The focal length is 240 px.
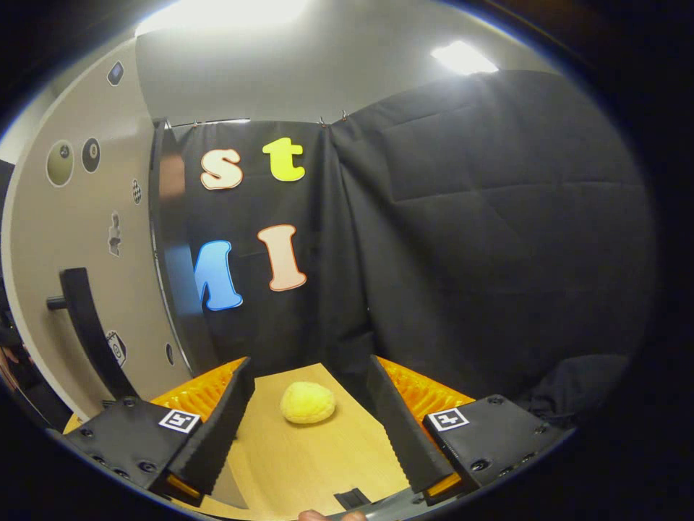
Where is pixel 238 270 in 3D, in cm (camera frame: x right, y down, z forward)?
(-40.8, 4.1, 80.8)

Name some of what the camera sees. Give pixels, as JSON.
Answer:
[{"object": "door", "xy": [63, 253]}, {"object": "wooden table", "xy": [309, 462]}]

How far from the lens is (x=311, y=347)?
95.3 cm

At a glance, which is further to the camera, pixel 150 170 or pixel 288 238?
pixel 288 238

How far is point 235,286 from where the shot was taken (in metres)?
0.80

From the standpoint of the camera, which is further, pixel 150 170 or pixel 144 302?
pixel 150 170

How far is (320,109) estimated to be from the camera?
1.07 metres

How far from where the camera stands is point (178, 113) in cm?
71.5

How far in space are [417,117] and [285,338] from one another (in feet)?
3.87

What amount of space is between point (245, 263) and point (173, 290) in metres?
0.50

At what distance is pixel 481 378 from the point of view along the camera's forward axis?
630 mm

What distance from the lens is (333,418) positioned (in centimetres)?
54.3

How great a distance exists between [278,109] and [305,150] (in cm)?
35.5

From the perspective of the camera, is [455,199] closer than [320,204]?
Yes

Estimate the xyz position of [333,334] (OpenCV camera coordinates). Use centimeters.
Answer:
(-5.3, 37.9, 99.6)

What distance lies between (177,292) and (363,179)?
852 millimetres

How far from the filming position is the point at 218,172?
30.88 inches

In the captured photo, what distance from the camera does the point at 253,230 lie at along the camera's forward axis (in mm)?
856
